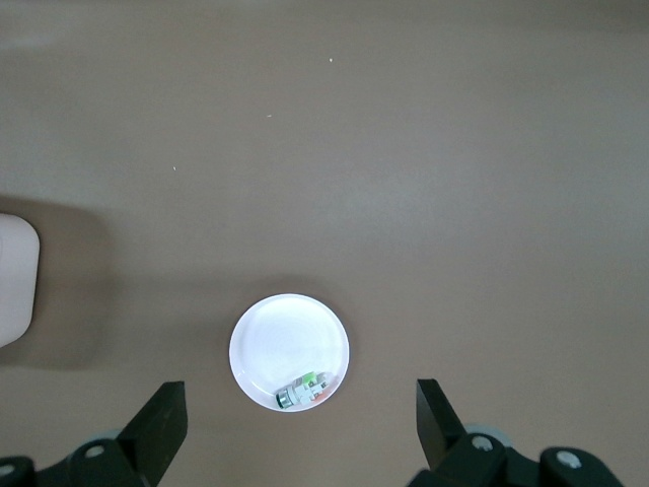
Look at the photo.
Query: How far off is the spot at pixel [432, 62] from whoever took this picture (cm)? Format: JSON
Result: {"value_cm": 60.9}
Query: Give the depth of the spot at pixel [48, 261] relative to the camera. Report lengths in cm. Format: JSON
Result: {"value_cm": 60.6}
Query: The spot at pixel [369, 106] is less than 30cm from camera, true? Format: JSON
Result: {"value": false}
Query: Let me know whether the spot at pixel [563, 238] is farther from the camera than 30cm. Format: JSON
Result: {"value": true}
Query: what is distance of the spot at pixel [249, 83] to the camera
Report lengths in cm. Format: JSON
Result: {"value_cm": 60.4}
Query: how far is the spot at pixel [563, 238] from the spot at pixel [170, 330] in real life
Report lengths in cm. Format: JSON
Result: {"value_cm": 64.1}
